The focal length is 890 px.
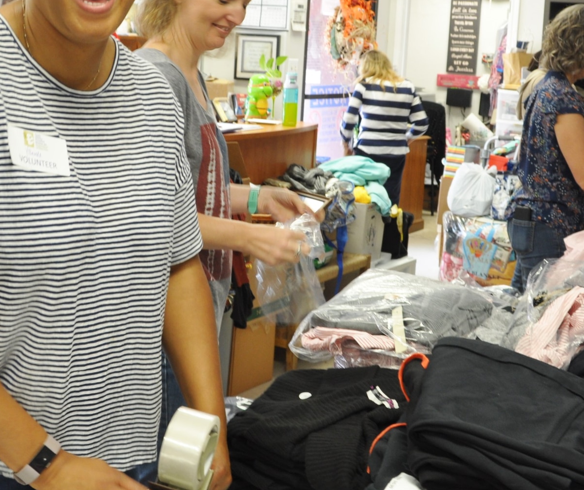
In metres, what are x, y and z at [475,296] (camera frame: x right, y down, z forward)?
(0.44, 0.12, 2.13)

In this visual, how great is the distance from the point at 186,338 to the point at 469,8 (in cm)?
771

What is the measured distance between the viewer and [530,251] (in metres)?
3.03

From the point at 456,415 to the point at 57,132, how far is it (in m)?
0.65

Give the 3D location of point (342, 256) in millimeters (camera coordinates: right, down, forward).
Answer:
(261, 59, 4551)

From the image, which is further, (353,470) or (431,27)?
(431,27)

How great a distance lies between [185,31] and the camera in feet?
6.50

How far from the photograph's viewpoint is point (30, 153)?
1.10 meters

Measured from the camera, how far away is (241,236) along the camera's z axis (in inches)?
67.0

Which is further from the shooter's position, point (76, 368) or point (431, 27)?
point (431, 27)

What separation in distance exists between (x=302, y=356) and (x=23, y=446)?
3.21ft

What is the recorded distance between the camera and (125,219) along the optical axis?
1183mm

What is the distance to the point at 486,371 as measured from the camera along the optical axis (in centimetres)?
138

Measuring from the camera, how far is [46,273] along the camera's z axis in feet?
3.67

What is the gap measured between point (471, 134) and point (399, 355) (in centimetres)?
623

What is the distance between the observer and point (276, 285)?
3098 millimetres

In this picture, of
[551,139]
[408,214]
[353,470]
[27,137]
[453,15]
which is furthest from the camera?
[453,15]

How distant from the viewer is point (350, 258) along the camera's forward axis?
184 inches

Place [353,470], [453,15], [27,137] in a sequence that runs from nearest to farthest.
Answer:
[27,137] < [353,470] < [453,15]

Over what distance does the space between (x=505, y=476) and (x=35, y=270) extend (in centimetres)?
64

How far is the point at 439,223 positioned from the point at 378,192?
2.91 metres

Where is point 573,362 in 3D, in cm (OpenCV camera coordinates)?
(55, 23, 173)

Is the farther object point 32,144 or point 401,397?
point 401,397
